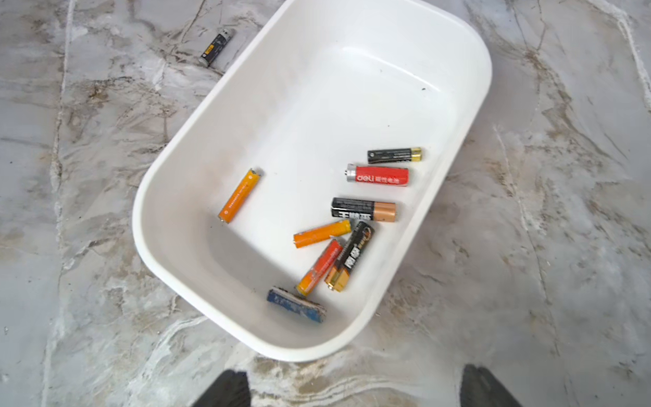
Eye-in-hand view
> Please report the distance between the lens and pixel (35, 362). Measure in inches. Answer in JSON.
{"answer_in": 10.8}
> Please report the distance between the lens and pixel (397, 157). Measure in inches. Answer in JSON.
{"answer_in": 10.8}
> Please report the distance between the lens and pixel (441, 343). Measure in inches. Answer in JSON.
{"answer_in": 9.4}
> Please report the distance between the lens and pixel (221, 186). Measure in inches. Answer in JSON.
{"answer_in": 11.5}
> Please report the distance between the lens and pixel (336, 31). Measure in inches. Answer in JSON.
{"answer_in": 12.1}
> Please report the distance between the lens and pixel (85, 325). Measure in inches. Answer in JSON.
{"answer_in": 10.9}
